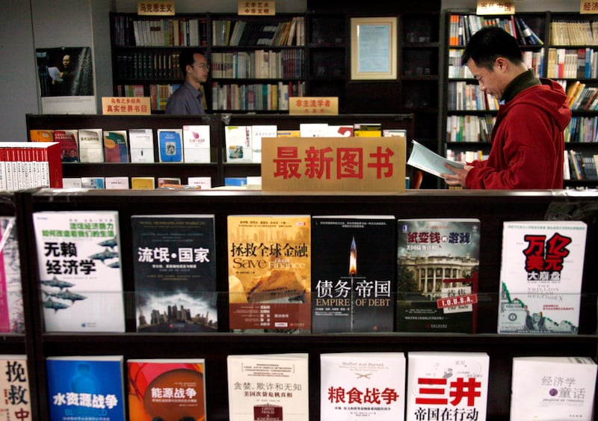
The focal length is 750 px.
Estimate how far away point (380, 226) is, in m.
1.459
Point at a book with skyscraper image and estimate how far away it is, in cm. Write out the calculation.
Position in the image: (174, 273)
Endpoints: (170, 214), (179, 331)
Size in pixels = √((179 - 170)² + (331 - 214)²) = 117 px
Actual size ≈ 23.1 cm
Distance = focal length · actual size / size in pixels = 750 · 23.1 / 117 = 148.1 cm
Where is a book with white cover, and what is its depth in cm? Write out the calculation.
Position in the image: (541, 276)
Endpoints: (534, 333), (549, 220)
Size in pixels = √((549 - 534)² + (333 - 220)²) = 114 px
Actual size ≈ 22.1 cm
Distance = focal length · actual size / size in pixels = 750 · 22.1 / 114 = 145.4 cm
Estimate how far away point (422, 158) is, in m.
1.893
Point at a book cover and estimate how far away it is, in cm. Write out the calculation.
Position in the image: (79, 271)
Endpoints: (70, 211), (90, 330)
Size in pixels = √((90 - 70)² + (330 - 211)²) = 121 px
Actual size ≈ 23.8 cm
Distance = focal length · actual size / size in pixels = 750 · 23.8 / 121 = 147.5 cm
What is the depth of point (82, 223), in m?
1.447
